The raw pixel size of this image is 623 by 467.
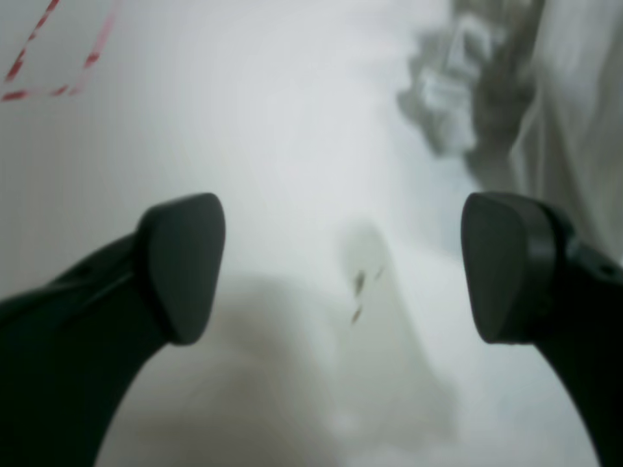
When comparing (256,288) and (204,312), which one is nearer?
(204,312)

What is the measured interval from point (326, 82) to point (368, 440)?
0.233m

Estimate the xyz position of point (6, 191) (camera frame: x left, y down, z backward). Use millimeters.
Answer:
(213, -29, -272)

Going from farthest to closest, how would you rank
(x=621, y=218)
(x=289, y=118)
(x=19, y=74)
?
(x=19, y=74), (x=289, y=118), (x=621, y=218)

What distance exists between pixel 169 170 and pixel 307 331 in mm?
150

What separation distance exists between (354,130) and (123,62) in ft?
0.726

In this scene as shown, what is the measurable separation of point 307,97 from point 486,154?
0.434 feet

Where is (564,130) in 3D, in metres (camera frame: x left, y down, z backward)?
(-0.109, -0.045, -0.140)

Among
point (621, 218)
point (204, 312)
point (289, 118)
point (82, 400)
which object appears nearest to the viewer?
point (82, 400)

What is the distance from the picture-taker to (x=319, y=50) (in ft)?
0.926

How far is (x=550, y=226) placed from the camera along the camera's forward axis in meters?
0.066

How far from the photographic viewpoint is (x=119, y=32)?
34.7 cm

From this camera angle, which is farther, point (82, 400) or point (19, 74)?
point (19, 74)

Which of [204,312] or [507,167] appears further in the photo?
[507,167]

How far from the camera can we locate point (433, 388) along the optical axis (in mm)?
155

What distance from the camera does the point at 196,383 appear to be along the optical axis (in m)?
0.179

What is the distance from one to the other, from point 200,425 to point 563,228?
171 mm

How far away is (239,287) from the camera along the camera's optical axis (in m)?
0.200

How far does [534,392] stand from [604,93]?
13.0cm

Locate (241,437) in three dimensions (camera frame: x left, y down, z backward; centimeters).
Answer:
(3.1, 9.3, -16.3)

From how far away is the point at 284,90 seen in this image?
10.56 inches

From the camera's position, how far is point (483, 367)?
0.506 ft

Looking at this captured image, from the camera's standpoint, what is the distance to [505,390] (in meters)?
0.148
